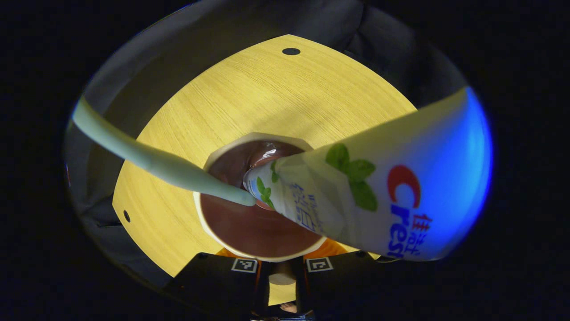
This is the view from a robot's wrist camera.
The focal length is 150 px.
The spot at (331,63) has a depth from the camera of 11 inches.
The camera sees the spot at (328,78) at a depth of 11 inches.
The image puts the spot at (315,138) at a depth of 10 inches.
The spot at (273,63) sits 11 inches from the camera.
From the spot at (273,63) to the spot at (315,138) it is 9 inches.
